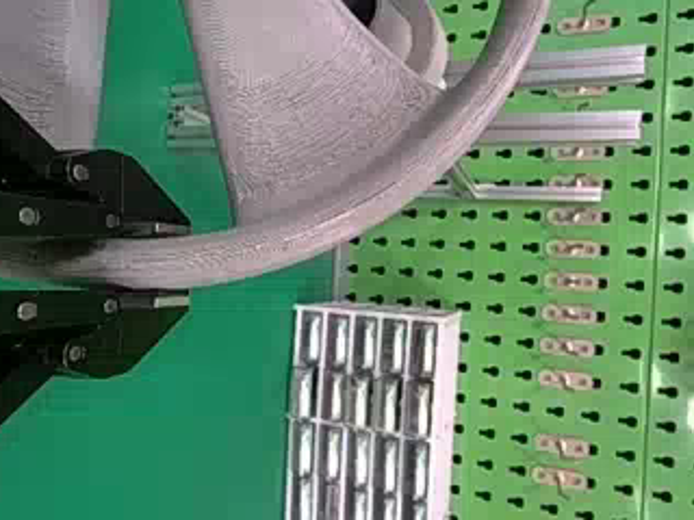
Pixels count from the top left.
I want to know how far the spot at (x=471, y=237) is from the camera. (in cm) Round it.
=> Approximately 75 cm
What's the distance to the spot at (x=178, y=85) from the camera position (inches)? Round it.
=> Approximately 18 in
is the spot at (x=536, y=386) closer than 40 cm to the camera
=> No
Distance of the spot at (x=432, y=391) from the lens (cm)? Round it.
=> Approximately 60 cm
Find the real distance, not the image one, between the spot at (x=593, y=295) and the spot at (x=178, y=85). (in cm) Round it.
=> Approximately 61 cm
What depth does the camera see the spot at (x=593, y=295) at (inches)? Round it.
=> Approximately 27 in
